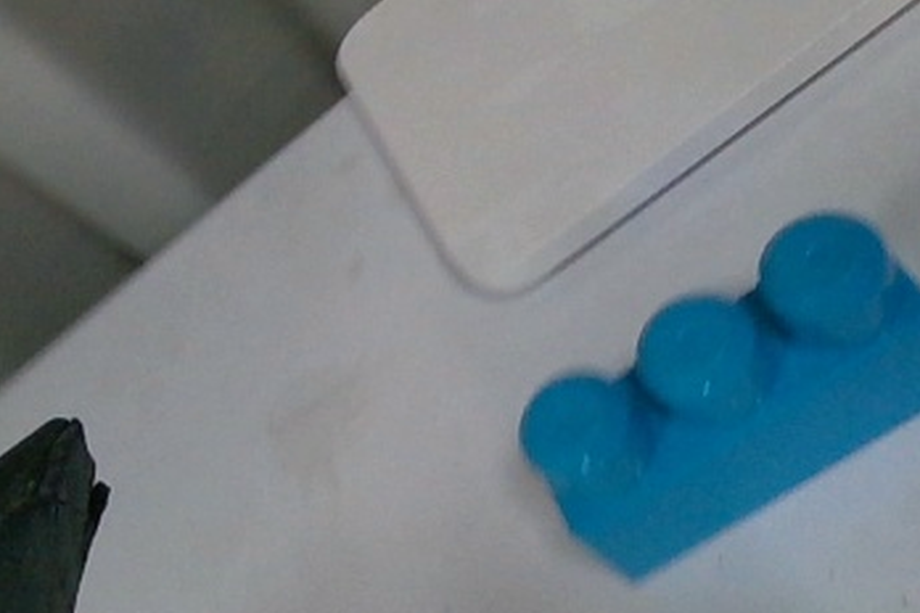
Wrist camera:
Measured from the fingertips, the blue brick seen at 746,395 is 147 mm away.
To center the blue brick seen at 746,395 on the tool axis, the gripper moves 64 mm right and 75 mm down.
